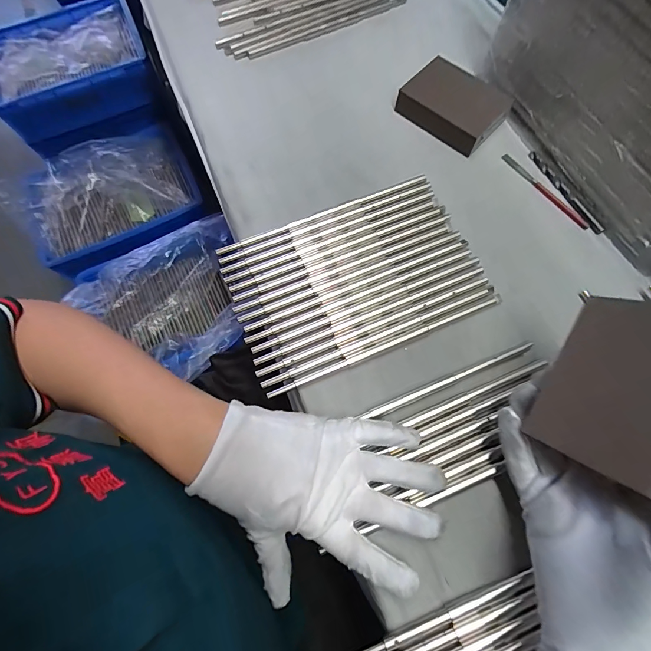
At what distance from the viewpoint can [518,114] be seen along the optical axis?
0.365 m

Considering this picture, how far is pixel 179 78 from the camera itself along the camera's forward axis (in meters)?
0.405

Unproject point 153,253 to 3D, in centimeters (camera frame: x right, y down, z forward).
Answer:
(-38.4, -16.0, 78.8)

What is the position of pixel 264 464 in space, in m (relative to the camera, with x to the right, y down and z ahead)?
(-0.038, 0.086, 0.219)

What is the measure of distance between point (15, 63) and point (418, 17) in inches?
43.69

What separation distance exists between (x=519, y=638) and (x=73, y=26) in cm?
148.2

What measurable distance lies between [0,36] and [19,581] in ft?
4.681

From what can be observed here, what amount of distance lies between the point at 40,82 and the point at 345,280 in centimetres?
113.8

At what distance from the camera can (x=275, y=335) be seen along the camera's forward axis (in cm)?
29.5

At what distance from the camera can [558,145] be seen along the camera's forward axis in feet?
1.109

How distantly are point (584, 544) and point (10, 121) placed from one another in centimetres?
135.3

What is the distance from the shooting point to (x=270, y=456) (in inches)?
8.75

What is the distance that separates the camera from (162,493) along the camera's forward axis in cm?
20.8

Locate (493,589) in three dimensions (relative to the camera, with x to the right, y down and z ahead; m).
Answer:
(0.113, 0.177, 0.236)

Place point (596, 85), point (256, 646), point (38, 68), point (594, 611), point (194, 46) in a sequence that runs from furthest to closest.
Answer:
1. point (38, 68)
2. point (194, 46)
3. point (596, 85)
4. point (256, 646)
5. point (594, 611)

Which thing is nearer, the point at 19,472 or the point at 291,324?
the point at 19,472

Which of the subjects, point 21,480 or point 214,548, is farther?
point 214,548

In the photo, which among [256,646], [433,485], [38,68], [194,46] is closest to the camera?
[256,646]

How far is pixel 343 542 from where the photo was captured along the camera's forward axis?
23.2cm

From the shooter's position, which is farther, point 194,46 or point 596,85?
point 194,46

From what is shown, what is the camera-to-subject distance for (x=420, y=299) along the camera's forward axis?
0.305m

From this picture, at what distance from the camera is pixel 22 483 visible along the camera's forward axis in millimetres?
172

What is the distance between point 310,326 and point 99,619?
21.0 centimetres
